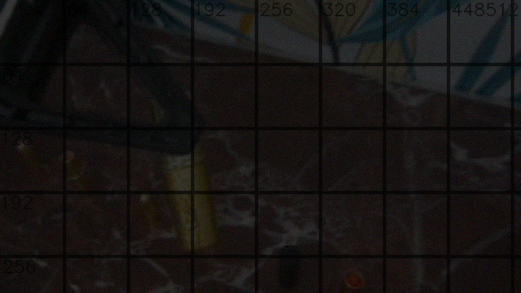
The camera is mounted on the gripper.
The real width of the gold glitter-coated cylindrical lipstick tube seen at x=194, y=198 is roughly 1.8 cm.
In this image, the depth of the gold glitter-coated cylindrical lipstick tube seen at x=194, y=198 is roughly 16.4 cm.
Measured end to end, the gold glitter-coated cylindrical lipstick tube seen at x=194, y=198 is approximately 4.0 cm.
